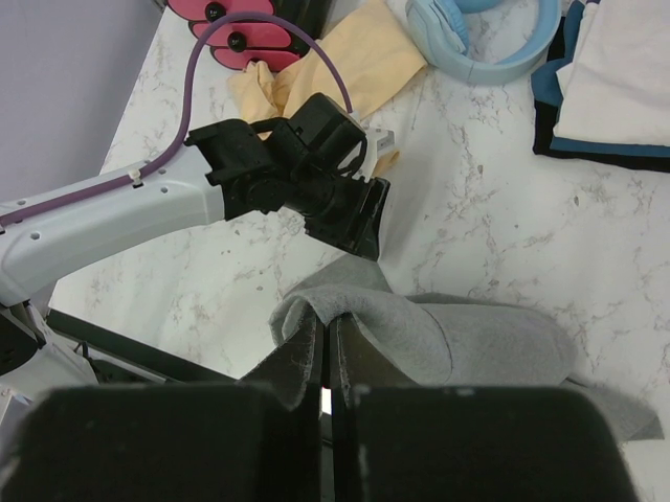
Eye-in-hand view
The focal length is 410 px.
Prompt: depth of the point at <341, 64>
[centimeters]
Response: Around 63.5 centimeters.

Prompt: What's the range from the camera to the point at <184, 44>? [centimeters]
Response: Around 81.4 centimeters.

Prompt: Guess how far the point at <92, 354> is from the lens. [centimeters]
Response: Around 70.0 centimeters.

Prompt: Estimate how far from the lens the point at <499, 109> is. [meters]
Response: Around 0.588 meters.

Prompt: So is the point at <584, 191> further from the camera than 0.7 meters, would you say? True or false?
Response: False.

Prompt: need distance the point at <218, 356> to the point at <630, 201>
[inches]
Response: Around 23.9 inches.

